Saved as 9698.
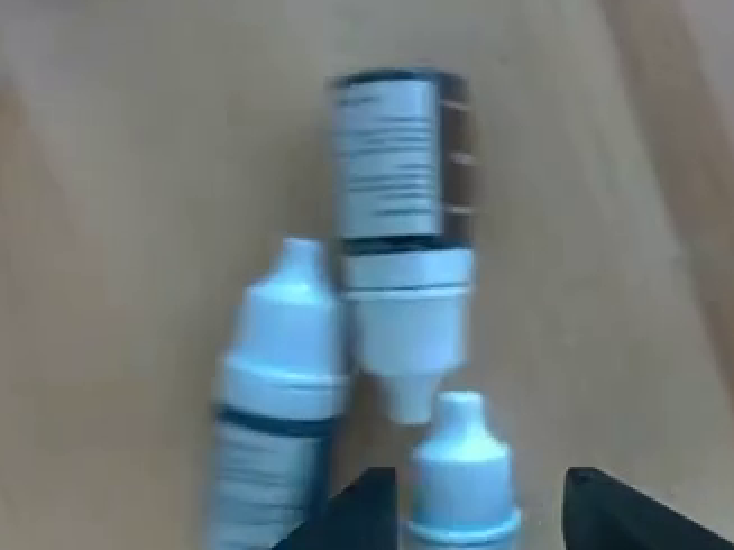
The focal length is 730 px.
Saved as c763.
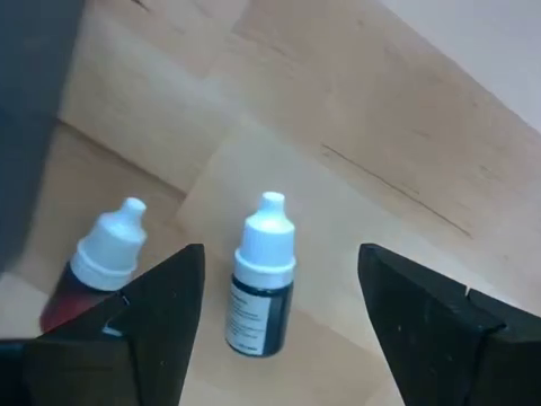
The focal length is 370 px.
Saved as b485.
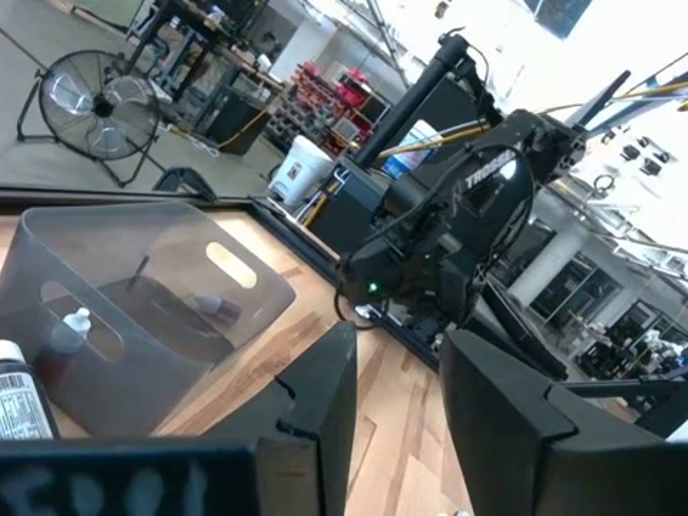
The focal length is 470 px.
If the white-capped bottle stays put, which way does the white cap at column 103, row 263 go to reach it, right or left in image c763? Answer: Right
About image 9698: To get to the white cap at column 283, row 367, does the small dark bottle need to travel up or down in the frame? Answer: Up
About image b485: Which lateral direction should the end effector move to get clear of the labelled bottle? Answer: Right
